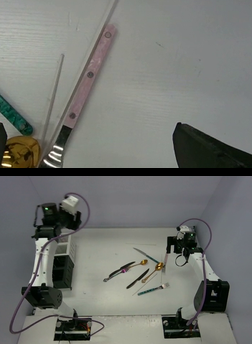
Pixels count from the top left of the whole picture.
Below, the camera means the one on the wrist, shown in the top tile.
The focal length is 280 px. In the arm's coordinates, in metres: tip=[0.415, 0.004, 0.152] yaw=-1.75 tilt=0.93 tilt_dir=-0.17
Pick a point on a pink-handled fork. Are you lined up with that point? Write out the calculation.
Pink-handled fork: at (88, 80)
Where the gripper would land if it went straight down: (91, 120)
Error right in the picture ≈ -0.004 m
Error up in the picture ≈ 0.042 m
Picture right, in the arm's axes = (cos(yaw), sin(yaw)) = (cos(-1.75), sin(-1.75)) = (-0.178, -0.984)
Picture up, in the arm's axes = (-sin(yaw), cos(yaw)) = (0.984, -0.178)
Move = error right × picture right + error up × picture up = -0.004 × (-0.178, -0.984) + 0.042 × (0.984, -0.178) = (0.042, -0.004) m
Target = tip + move = (0.415, 0.004) + (0.042, -0.004) = (0.457, 0.000) m
Distance to move = √(0.042² + (-0.004)²) = 0.042 m
Lined up (within 0.02 m)? 0.042 ≥ 0.02, so no
